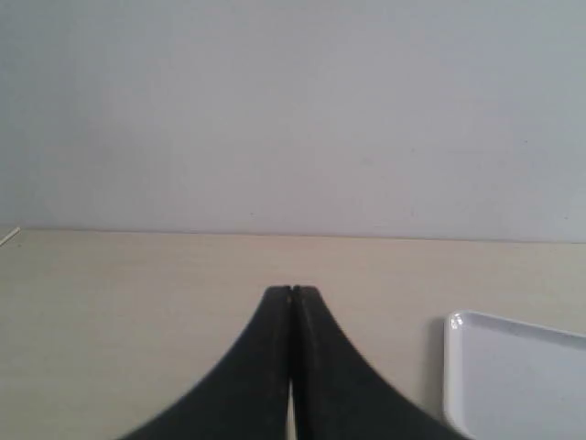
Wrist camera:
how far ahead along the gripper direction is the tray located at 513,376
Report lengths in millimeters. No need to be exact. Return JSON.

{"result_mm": 231}

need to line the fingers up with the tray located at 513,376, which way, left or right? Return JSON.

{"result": "right"}

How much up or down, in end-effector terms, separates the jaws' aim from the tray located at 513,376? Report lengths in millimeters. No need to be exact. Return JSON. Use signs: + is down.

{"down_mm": 223}

